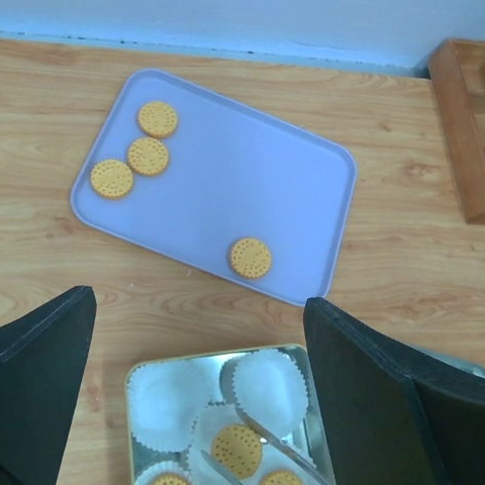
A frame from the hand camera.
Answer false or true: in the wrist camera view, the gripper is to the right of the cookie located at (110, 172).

true

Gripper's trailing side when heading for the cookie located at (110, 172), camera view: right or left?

right

